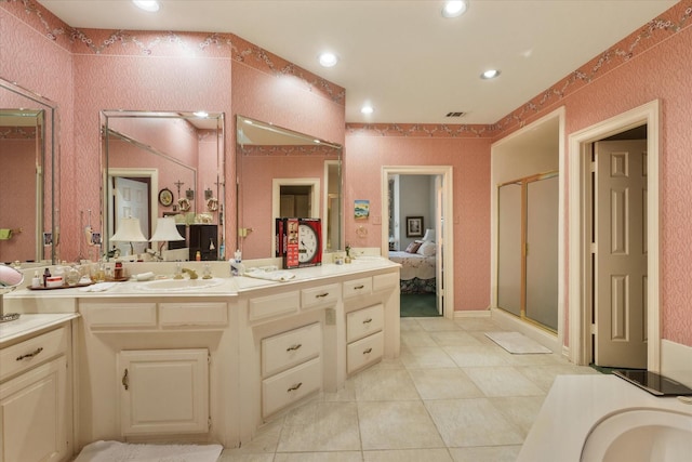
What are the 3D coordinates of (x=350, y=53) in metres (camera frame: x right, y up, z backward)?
(0.04, 1.37, -2.31)

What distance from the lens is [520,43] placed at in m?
2.19

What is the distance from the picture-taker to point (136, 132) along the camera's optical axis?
79.9 inches

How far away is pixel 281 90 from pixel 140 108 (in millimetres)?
1008

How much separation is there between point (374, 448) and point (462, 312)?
8.64 feet

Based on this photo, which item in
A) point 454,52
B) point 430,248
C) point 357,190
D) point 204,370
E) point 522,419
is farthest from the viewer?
point 430,248

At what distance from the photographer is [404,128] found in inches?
150

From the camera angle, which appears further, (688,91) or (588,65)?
(588,65)

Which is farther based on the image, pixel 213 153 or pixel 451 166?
pixel 451 166

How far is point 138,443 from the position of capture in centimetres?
156

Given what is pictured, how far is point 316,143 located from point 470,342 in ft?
8.27

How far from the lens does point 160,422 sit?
155 centimetres

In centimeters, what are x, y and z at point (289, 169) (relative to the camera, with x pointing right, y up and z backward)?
(-48, 52, -251)

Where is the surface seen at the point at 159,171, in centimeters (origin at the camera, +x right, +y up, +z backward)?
(-129, 41, -206)

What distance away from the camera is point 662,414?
123cm

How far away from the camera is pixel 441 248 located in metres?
3.99

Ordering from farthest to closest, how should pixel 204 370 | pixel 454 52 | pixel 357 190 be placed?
pixel 357 190
pixel 454 52
pixel 204 370

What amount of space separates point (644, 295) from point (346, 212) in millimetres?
2872

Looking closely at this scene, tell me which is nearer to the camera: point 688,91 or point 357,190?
point 688,91

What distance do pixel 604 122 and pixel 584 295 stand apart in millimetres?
1410

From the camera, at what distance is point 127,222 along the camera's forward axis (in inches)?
78.7

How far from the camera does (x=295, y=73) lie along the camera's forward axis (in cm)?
250

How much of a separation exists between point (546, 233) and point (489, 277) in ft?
3.10
